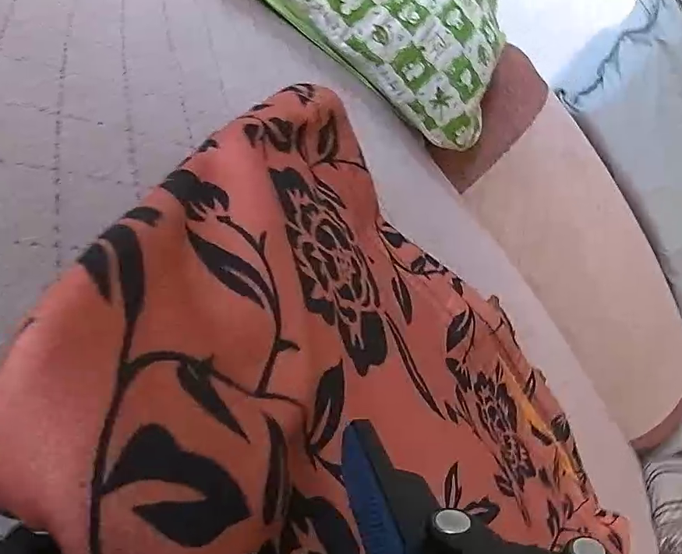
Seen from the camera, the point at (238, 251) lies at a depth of 5.0 inches.
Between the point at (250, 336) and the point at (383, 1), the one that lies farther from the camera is the point at (383, 1).
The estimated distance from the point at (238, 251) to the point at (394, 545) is 3.3 inches.
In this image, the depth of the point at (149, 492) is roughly 2.7 inches.
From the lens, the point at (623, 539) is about 12.9 inches away.
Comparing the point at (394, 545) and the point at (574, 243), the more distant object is the point at (574, 243).
